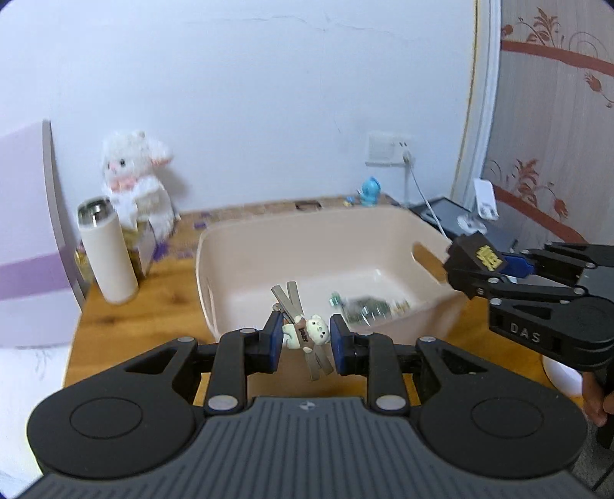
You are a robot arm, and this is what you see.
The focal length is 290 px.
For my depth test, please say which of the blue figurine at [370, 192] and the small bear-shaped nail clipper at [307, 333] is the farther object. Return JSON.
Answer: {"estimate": "blue figurine"}
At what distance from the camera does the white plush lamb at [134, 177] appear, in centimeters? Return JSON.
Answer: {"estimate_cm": 44.5}
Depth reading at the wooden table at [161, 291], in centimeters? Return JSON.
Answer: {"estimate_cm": 39.5}
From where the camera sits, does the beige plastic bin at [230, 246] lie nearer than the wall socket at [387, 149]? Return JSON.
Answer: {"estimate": true}
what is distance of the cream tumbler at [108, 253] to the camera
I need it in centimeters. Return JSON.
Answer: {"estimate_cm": 32.2}
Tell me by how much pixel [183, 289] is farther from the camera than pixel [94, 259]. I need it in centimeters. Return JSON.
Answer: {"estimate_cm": 8.9}
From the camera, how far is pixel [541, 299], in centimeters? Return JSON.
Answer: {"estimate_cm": 11.8}
